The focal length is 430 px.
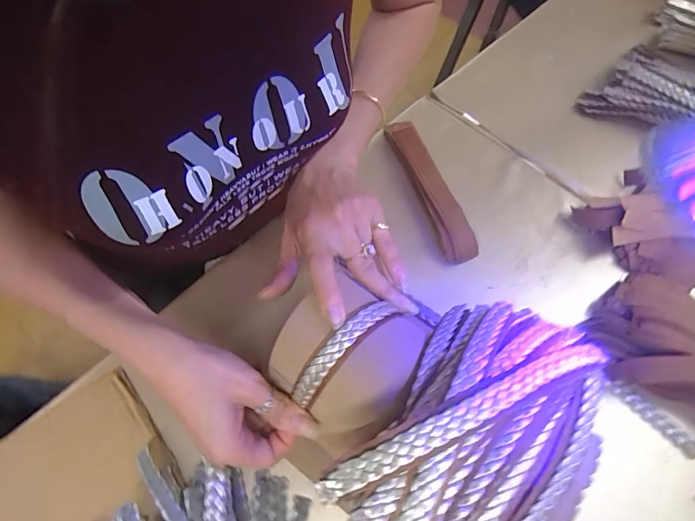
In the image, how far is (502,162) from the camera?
0.483 meters

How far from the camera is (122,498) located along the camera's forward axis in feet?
1.073

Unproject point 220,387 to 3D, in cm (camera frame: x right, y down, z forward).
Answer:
(-8.5, 8.5, 28.5)

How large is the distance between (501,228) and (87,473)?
43.0 centimetres

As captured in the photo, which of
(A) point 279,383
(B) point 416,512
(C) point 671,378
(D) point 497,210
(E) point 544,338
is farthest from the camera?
(D) point 497,210

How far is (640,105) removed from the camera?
0.492 metres

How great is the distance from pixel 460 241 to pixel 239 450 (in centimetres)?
26.6

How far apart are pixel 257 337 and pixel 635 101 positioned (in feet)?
1.626

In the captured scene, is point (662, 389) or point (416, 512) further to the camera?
point (662, 389)

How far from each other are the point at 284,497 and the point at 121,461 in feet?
0.438

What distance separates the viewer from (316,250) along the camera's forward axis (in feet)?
0.965

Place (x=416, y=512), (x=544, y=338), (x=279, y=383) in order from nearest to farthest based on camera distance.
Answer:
(x=416, y=512) → (x=544, y=338) → (x=279, y=383)

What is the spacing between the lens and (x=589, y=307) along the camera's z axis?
410 mm

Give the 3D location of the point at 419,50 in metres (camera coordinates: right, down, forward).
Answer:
(0.068, -0.199, 0.406)

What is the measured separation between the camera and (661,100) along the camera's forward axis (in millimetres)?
488

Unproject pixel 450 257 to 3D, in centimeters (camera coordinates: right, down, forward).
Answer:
(10.1, -0.2, 41.8)

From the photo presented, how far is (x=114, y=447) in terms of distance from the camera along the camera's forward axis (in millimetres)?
344

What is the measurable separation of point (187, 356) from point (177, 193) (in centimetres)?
10.9

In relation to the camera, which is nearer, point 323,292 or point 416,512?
point 416,512

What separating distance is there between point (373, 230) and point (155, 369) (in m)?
0.180

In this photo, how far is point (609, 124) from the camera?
1.672ft

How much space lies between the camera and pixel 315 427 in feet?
0.995
